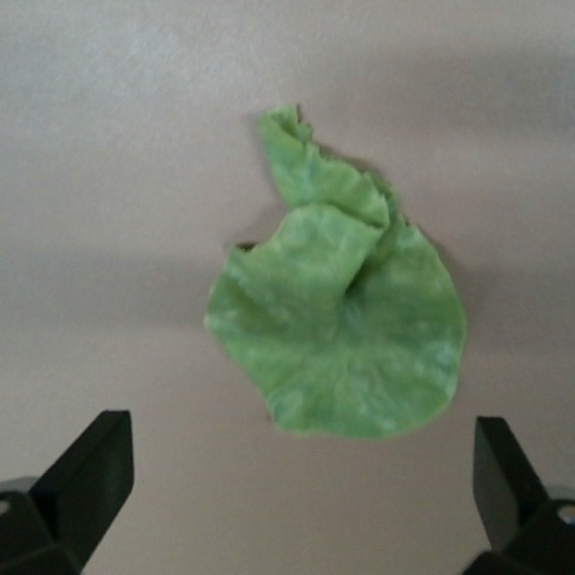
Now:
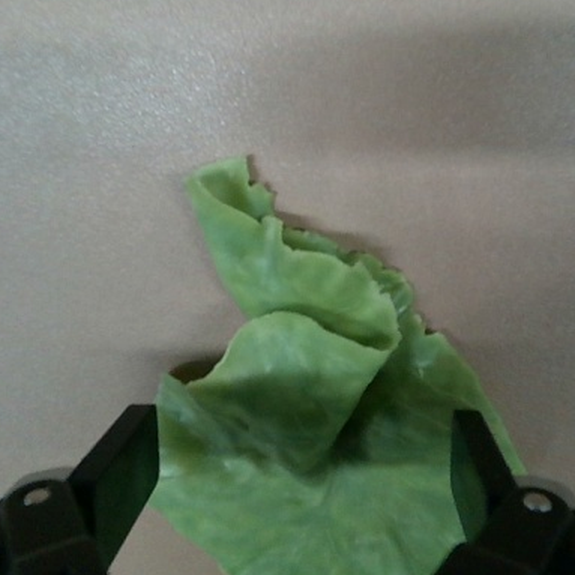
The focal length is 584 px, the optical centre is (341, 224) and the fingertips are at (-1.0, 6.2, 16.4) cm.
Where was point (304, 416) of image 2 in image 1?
[326, 273]
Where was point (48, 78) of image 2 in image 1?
[166, 47]
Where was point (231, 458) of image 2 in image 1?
[273, 306]
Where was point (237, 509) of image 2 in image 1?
[275, 340]
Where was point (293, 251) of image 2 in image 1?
[327, 163]
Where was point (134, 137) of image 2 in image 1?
[221, 89]
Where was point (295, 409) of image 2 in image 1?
[320, 268]
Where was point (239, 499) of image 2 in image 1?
[277, 334]
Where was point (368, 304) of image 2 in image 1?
[371, 202]
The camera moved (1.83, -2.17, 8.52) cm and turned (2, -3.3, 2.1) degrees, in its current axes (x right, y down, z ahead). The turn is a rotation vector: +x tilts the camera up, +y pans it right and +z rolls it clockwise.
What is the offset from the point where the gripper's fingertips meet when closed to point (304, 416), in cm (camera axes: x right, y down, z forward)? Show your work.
Same point in image 1: (326, 273)
Lens distortion: small
With the camera's turn undone = (326, 273) rotated by (-2, 3.3, -2.1) degrees = (362, 294)
Parallax in y = 294 - 416 = -122 px
Pixels from centre = 294 - 224 = 70 px
Depth = (focal length * move down - pixels from centre * move ahead) / parallax = (584 * (-2.17) - 70 * 8.52) / (-122) = (-1267.28 - 596.4) / (-122) = -1863.68 / (-122) = 15.3 cm
Right of the camera = (x - centre x) * depth / focal length = (304 - 341) * 15.3 / 584 = -1.0 cm
Down from the camera = (y - centre y) * depth / focal length = (416 - 224) * 15.3 / 584 = 5.0 cm
From the fingertips = (right, down, depth) - fingertips = (-1.0, 5.0, 15.3) - (-1.0, 6.2, 16.4) = (0.0, -1.2, -1.1) cm
Would the fingertips close on that exact spot? maybe
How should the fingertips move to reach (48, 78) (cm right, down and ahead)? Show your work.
Same point in image 1: (166, 47)
Lens distortion: small
With the camera's turn undone = (166, 47) rotated by (-2, 3.3, -2.1) degrees = (198, 77)
Parallax in x = 198 - 48 = 150 px
Pixels from centre = 198 - 341 = -143 px
Depth = (focal length * move right - pixels from centre * move ahead) / parallax = (584 * 1.83 - (-143) * 8.52) / 150 = (1068.72 - (-1218.36)) / 150 = 2287.08 / 150 = 15.2 cm
Right of the camera = (x - centre x) * depth / focal length = (48 - 341) * 15.2 / 584 = -7.6 cm
Down from the camera = (y - centre y) * depth / focal length = (78 - 224) * 15.2 / 584 = -3.8 cm
From the fingertips = (right, down, depth) - fingertips = (-7.6, -3.8, 15.2) - (-1.0, 6.2, 16.4) = (-6.6, -10.0, -1.2) cm
Would the fingertips close on that exact spot? no
